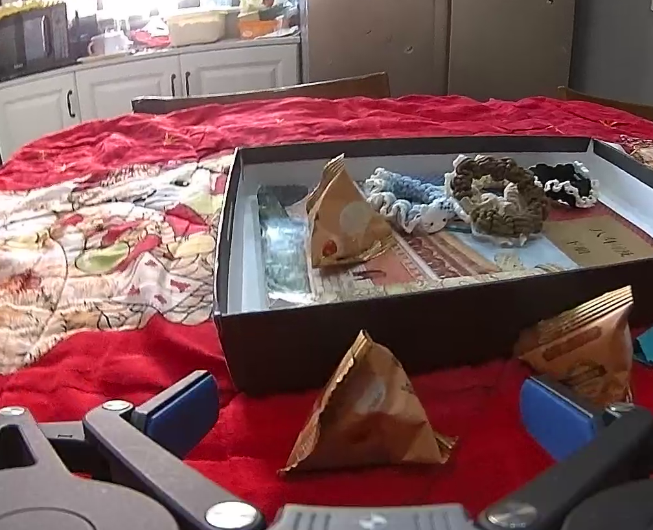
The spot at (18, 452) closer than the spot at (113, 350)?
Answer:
Yes.
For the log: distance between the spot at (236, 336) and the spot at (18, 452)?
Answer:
About 103 mm, straight-line.
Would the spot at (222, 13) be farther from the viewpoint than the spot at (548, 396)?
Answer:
Yes.
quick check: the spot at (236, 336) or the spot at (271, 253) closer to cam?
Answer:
The spot at (236, 336) is in front.
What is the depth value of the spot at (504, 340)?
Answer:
Close to 197 mm.
